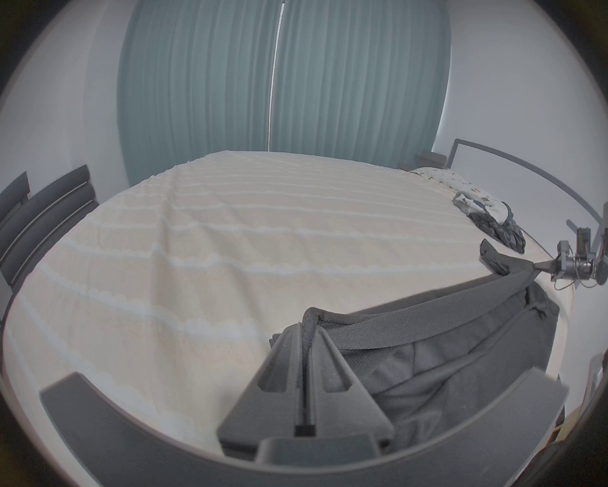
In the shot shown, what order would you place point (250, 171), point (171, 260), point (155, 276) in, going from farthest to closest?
point (250, 171)
point (171, 260)
point (155, 276)

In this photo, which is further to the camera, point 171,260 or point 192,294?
point 171,260

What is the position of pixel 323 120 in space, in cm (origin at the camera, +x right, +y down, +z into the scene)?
(17.6, -108.3, 122.2)

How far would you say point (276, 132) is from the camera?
1250 mm

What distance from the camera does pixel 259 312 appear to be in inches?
5.25

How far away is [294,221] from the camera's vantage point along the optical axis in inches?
10.43

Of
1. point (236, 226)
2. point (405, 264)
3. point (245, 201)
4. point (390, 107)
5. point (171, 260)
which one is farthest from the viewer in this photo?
point (390, 107)

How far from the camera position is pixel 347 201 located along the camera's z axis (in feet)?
1.20

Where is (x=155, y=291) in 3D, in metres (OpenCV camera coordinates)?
(-0.136, 0.044, 0.116)

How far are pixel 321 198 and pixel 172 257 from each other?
303 millimetres

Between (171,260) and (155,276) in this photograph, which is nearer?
(155,276)

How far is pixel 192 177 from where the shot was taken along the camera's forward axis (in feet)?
1.44

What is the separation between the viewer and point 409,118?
121.1 centimetres

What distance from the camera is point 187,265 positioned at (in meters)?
0.16

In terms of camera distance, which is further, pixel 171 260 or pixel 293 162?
pixel 293 162

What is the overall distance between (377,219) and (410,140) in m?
1.76

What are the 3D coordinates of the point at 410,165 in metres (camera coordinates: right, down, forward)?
(1.159, -0.853, 1.485)

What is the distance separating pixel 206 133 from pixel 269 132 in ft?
1.94

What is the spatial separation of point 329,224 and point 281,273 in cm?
13.2

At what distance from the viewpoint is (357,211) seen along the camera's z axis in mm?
325

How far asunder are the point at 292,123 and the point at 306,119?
5.01 inches

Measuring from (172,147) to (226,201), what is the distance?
5.514ft

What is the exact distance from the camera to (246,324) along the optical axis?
119mm
